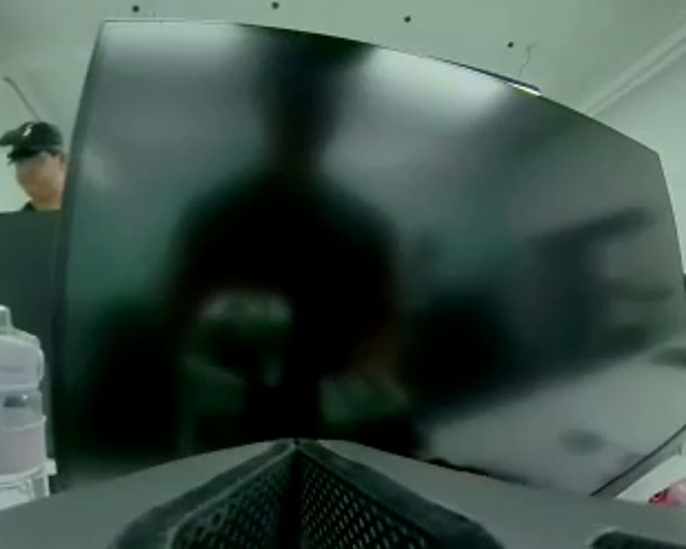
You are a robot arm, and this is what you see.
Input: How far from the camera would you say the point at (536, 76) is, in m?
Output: About 2.989 metres.
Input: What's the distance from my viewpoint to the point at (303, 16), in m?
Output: About 2.213 metres.
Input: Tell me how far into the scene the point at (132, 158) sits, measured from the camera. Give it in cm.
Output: About 17.8 centimetres.
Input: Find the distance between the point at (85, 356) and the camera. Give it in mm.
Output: About 182 millimetres.
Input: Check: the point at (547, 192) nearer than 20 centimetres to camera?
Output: No.
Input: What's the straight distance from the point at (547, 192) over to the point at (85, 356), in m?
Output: About 0.383 metres.
